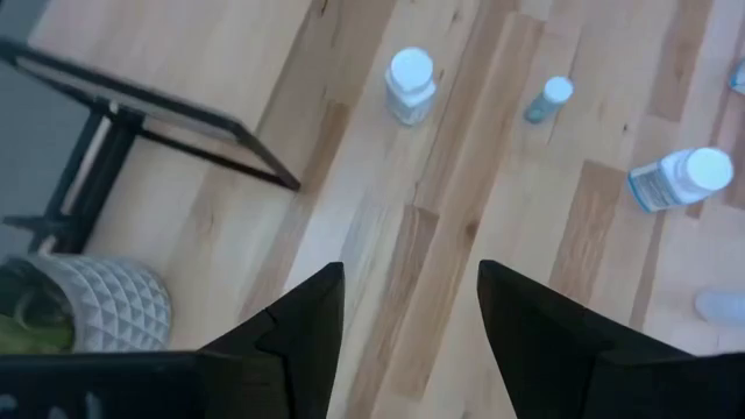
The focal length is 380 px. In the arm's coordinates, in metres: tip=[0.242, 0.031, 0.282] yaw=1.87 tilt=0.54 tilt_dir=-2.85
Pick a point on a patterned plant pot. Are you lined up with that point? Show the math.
Patterned plant pot: at (86, 305)
Where the gripper would land: (387, 285)
Gap right in the picture ≈ -0.235 m
Gap up in the picture ≈ -0.015 m
Picture right, in the arm's axes = (cos(yaw), sin(yaw)) = (cos(1.87), sin(1.87)) = (-0.295, 0.956)
Picture up, in the arm's axes = (-sin(yaw), cos(yaw)) = (-0.956, -0.295)
Move = gap right · picture right + gap up · picture up = -0.235 · (-0.295, 0.956) + (-0.015) · (-0.956, -0.295) = (0.084, -0.220) m
Target = tip + move = (0.242, 0.031) + (0.084, -0.220) = (0.326, -0.189) m
Length of the move = √(0.084² + (-0.220)²) = 0.235 m
Lined up (within 0.02 m)? 0.235 ≥ 0.02, so no
